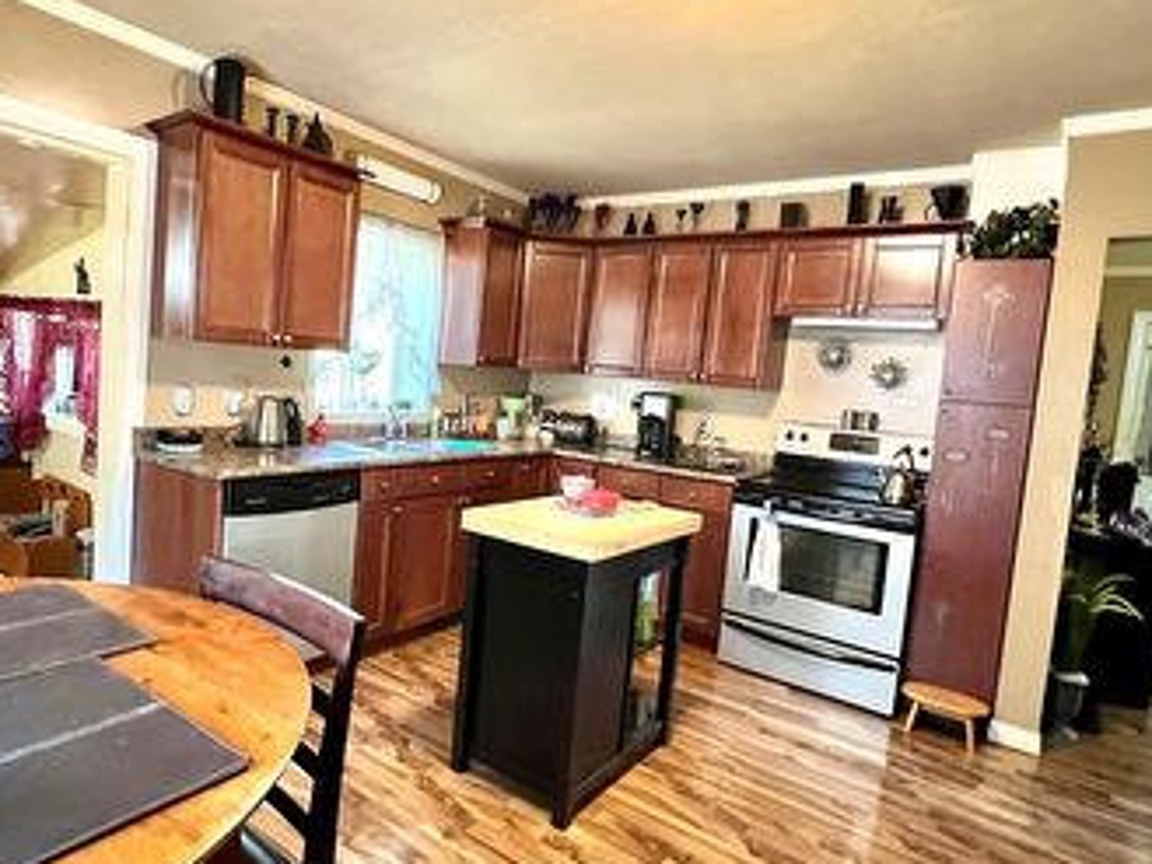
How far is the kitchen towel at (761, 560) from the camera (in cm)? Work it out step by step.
Edge pixels: (766, 519), (762, 591)
Real size ≈ 34.0 cm
Apparent size = √((766 − 762)² + (591 − 519)²) = 72 px
Focal length ≈ 710 px
Distance from the camera = focal length × real size / apparent size = 710 × 34.0 / 72 = 335.3 cm
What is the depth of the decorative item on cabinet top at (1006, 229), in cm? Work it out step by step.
Edge pixels: (966, 236), (1059, 235)
Real size ≈ 38.8 cm
Apparent size = √((1059 − 966)² + (236 − 235)²) = 93 px
Distance from the camera = focal length × real size / apparent size = 710 × 38.8 / 93 = 296.2 cm
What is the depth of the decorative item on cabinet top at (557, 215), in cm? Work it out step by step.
Edge pixels: (526, 213), (581, 213)
Real size ≈ 36.1 cm
Apparent size = 581 − 526 = 55 px
Distance from the camera = focal length × real size / apparent size = 710 × 36.1 / 55 = 466.0 cm
